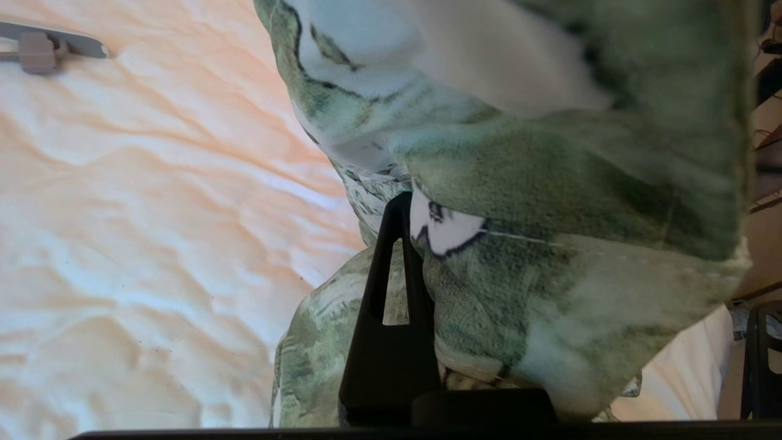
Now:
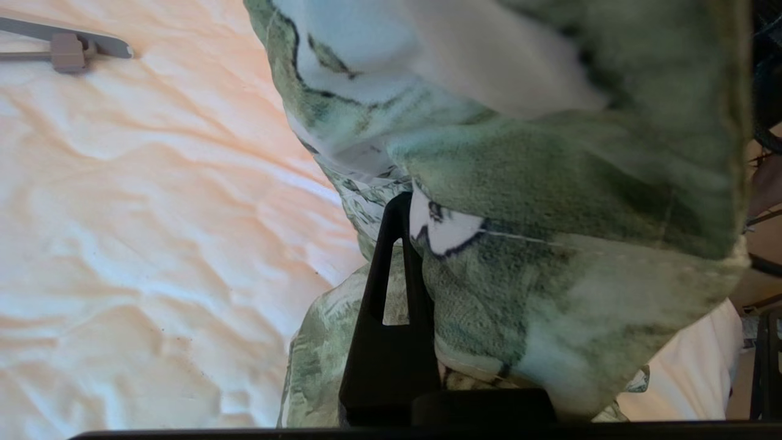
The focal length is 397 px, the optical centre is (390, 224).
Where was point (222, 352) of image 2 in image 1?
[202, 363]
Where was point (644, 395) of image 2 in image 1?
[636, 397]
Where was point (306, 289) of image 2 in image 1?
[291, 295]
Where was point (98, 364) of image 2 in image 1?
[70, 380]
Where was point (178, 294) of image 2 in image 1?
[157, 303]
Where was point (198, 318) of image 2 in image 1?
[177, 329]
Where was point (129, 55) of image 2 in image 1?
[104, 55]
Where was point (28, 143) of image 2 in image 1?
out of view
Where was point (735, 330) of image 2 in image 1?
[725, 326]
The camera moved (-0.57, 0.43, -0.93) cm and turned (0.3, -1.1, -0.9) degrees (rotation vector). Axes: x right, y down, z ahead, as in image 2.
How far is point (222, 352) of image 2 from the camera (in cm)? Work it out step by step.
In image 1: (202, 363)
Lens distortion: small
Without the rotation = (202, 363) rotated by (-0.3, 1.1, 0.9) degrees = (209, 361)
Disparity in x = 209 − 222 = -13 px
Pixels from centre = 209 − 390 = -181 px
Depth = (focal length × move right − pixels from centre × move ahead) ÷ disparity = (397 × (-0.57) − (-181) × (-0.93)) ÷ (-13) = (-226.29 − 168.33) ÷ (-13) = -394.62 ÷ (-13) = 30.4 cm
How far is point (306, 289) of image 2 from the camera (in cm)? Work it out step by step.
In image 1: (291, 295)
Lens distortion: small
Without the rotation = (291, 295) rotated by (-0.3, 1.1, 0.9) degrees = (298, 295)
Disparity in x = 298 − 306 = -8 px, too small to triangulate
Estimated depth ≈ 35.7 cm
